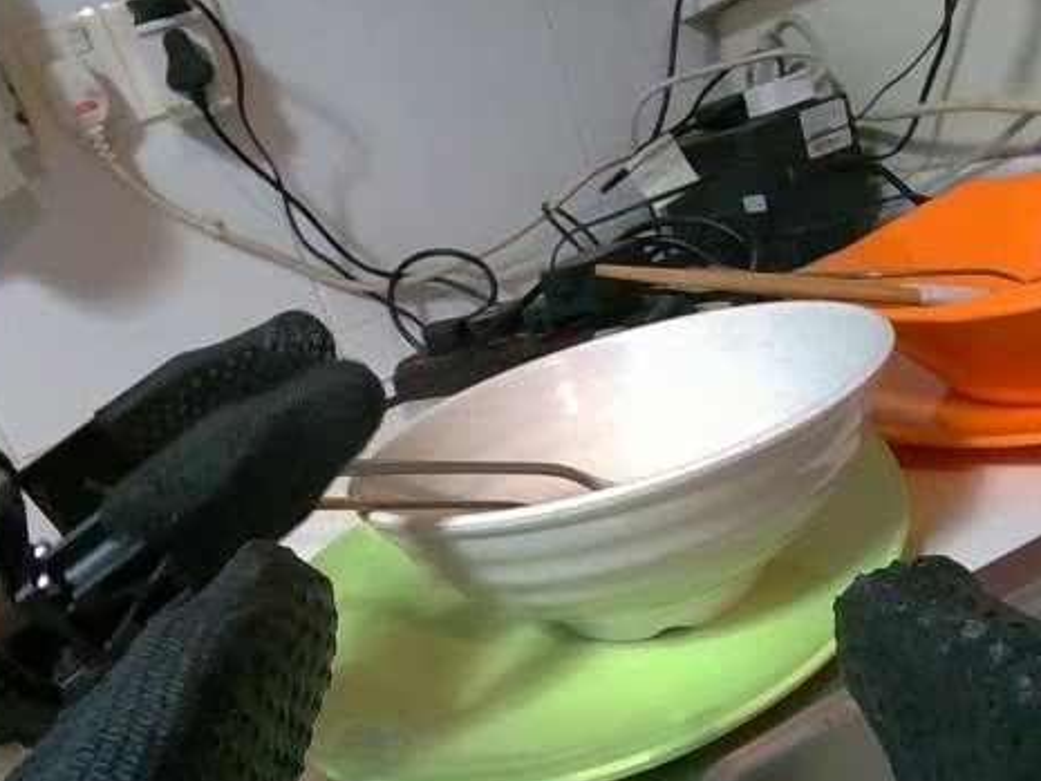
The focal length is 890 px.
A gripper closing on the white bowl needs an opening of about 11.9 cm.
